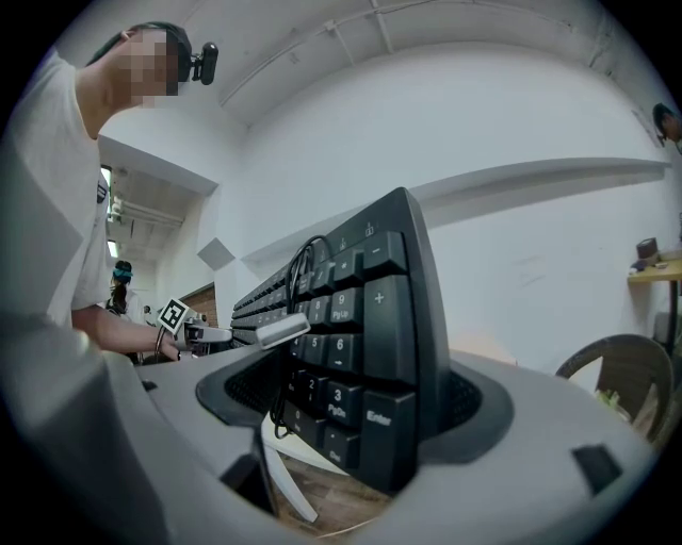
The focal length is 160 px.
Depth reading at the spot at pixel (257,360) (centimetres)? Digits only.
7.8
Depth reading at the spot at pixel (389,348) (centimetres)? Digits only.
7.0
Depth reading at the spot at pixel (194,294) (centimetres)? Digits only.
165.5
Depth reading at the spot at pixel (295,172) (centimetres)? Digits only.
84.6
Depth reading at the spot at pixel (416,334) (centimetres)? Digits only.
7.3
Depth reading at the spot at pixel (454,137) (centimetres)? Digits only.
49.7
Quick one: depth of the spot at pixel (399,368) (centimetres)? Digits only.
6.4
